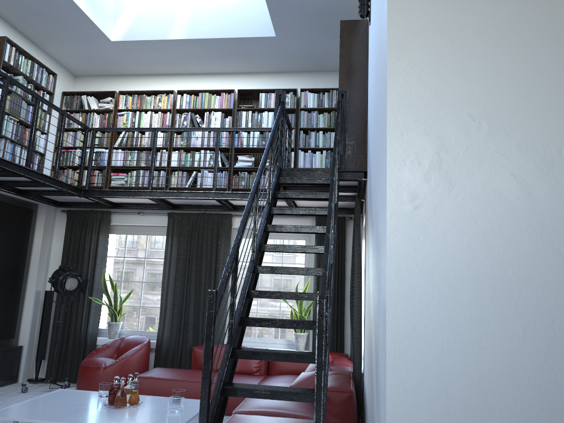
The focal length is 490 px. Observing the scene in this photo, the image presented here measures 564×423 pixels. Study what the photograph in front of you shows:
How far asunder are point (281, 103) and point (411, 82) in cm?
282

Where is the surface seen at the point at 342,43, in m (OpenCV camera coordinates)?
(0.62, -1.52, 5.02)

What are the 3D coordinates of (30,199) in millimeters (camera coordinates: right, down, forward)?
(-3431, 105, 6659)

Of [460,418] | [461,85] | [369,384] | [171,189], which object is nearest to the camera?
[460,418]

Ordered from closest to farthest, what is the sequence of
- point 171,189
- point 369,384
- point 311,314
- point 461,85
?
point 461,85 → point 369,384 → point 311,314 → point 171,189

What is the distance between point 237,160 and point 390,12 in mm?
4912

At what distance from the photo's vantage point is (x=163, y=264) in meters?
7.03

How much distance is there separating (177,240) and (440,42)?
5.33m

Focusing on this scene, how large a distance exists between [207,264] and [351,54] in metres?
3.42

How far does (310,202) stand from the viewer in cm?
638

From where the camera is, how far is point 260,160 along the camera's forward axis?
699 centimetres

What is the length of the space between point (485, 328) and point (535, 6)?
4.55 feet

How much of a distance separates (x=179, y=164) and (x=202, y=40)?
172 centimetres

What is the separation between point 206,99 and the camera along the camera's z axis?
7.01m

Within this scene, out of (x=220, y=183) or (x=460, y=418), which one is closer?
(x=460, y=418)

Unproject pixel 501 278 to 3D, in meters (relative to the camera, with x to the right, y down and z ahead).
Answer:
(0.86, 0.34, 1.91)

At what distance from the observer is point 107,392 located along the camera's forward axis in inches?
193

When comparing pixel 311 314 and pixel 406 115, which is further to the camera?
pixel 311 314

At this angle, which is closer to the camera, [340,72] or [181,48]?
[340,72]

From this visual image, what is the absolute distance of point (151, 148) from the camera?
7.01 metres

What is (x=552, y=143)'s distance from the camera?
199cm

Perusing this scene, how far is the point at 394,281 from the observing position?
77.3 inches

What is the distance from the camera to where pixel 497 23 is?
2.12m
